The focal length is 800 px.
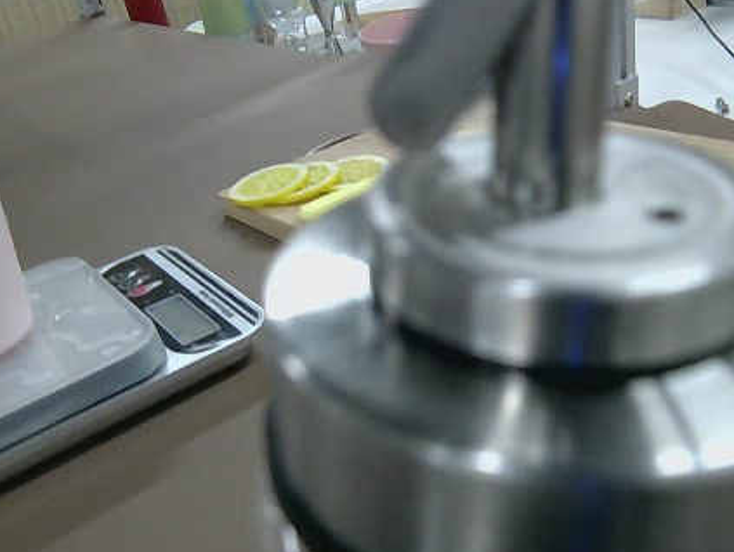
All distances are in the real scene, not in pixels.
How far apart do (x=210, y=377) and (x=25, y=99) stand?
0.77 metres

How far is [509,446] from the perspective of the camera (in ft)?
0.59

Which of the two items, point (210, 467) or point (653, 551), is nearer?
point (653, 551)

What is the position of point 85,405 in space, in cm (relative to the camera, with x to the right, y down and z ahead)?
(-12.5, 5.8, 36.9)

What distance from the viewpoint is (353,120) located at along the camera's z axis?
73.8 centimetres

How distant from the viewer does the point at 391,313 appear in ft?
0.69

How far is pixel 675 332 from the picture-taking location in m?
0.20

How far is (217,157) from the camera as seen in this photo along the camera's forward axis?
71.8 cm

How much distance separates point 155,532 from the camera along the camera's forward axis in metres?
0.32

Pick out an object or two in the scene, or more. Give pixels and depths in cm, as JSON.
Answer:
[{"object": "cap", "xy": [570, 332], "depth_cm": 18.9}]

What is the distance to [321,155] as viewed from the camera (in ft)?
2.05

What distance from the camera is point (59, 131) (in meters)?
0.88

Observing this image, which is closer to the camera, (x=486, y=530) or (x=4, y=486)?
(x=486, y=530)

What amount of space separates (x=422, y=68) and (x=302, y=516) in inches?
4.79

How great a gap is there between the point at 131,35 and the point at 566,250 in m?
1.25

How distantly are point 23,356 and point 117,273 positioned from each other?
114 mm

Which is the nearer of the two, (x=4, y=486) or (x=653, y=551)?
(x=653, y=551)

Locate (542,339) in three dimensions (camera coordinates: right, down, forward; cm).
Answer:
(4.2, 1.5, 19.0)
